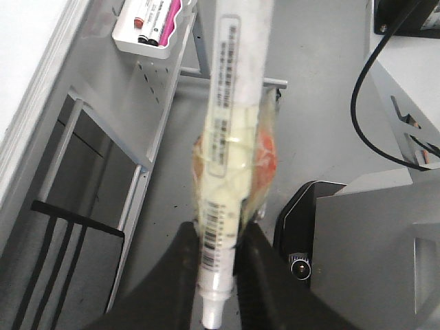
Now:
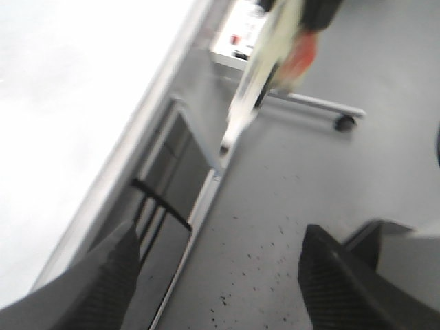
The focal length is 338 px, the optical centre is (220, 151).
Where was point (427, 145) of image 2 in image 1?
[346, 108]
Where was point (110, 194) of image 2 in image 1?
out of view
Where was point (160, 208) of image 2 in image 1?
[75, 226]
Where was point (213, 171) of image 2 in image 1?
[139, 168]
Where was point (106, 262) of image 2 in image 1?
on the gripper
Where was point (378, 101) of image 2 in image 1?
[298, 70]
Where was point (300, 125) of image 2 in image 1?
hidden
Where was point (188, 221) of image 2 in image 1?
[119, 226]
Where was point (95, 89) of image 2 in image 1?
out of view
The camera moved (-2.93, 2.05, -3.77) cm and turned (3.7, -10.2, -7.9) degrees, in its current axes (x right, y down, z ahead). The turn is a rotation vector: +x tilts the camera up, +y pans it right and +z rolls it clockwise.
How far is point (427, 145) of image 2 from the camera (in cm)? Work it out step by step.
Same point in image 1: (346, 108)
Lens distortion: small
Corrected for the turn = (346, 108) rotated by (-3.7, 10.2, 7.9) degrees = (423, 151)
Shift in y = 151 - 145 = 6 px, too small to triangulate
Estimated depth: about 115.5 cm
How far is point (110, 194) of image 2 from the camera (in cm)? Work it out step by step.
Same point in image 1: out of view, so can't triangulate
Estimated depth: about 33.8 cm
